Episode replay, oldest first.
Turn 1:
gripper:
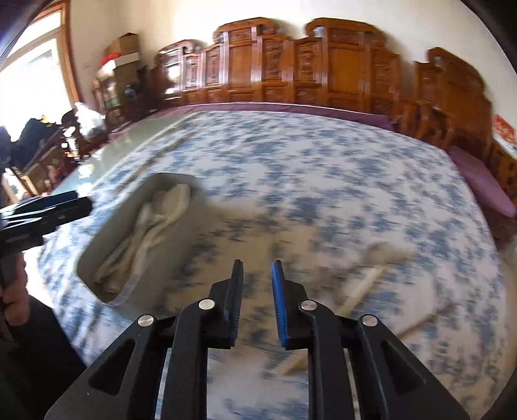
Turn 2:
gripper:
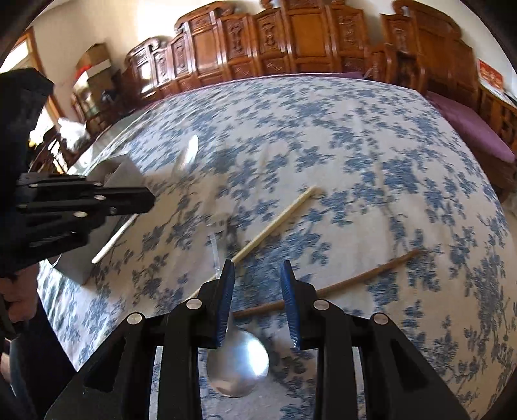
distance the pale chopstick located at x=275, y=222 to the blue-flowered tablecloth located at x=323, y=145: 14 centimetres
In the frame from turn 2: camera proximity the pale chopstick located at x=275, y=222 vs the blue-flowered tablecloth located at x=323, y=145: the pale chopstick
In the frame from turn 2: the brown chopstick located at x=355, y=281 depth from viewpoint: 13 centimetres
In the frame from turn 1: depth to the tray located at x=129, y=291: 15 centimetres
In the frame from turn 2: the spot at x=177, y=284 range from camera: 16 centimetres
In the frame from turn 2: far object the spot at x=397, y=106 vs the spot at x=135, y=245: the spot at x=397, y=106
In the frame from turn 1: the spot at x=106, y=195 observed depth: 37 centimetres
